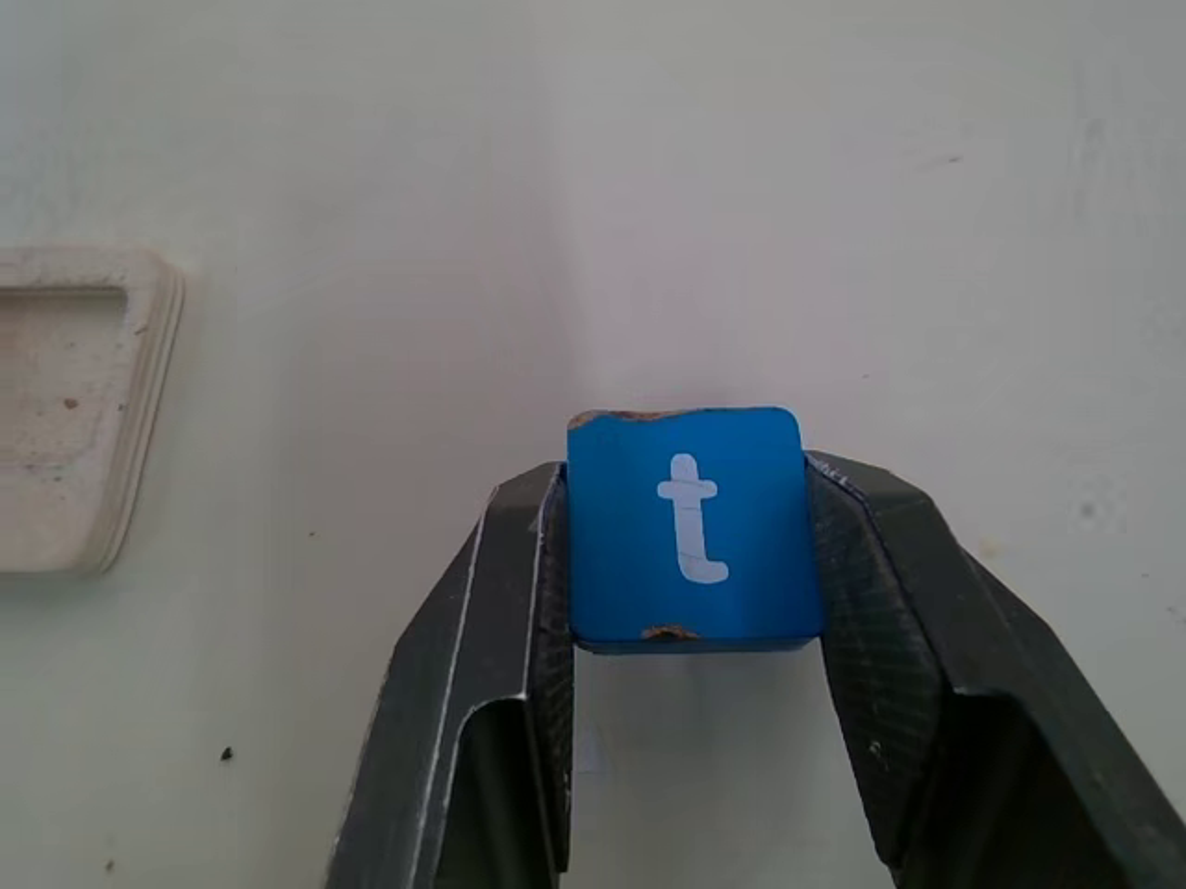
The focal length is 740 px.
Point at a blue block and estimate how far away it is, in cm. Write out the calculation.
Position in the image: (690, 523)
Edges: (691, 411), (697, 648)
Span in the image = √((697 - 691)² + (648 - 411)²) = 237 px
Physical span ≈ 3.1 cm
Distance = focal length · physical span / span in the image = 740 · 3.1 / 237 = 9.7 cm
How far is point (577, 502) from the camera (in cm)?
9.6
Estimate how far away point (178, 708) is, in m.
0.111
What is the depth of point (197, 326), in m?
0.132
